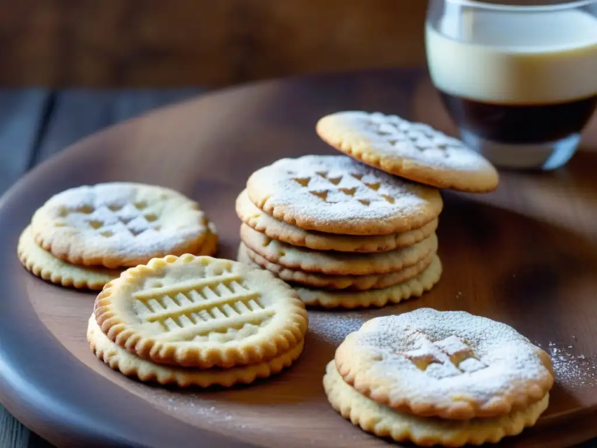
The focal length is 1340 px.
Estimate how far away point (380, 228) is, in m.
0.43
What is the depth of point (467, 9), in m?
0.53
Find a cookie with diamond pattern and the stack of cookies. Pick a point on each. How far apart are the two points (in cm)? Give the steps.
Cookie with diamond pattern: pixel (445, 366), depth ~ 38.2 cm
Stack of cookies: pixel (358, 209), depth ~ 44.1 cm
Gap in the image plane ~ 5.0 cm
Depth gap = 44.1 - 38.2 = 5.9 cm
Straight-line distance = sqrt(gap in the image plane**2 + depth gap**2) = sqrt(5.0**2 + 5.9**2) = 7.7 cm
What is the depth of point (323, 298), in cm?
44.3
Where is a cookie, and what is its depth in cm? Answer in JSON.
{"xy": [182, 374], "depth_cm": 39.5}
